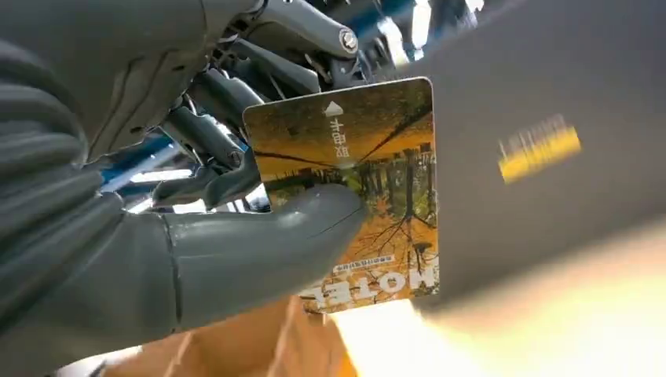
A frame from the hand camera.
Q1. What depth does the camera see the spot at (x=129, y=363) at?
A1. about 10.0 inches

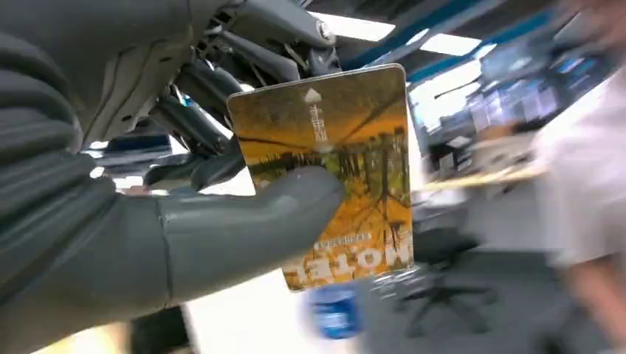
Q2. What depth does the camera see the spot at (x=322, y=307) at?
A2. about 14.8 inches

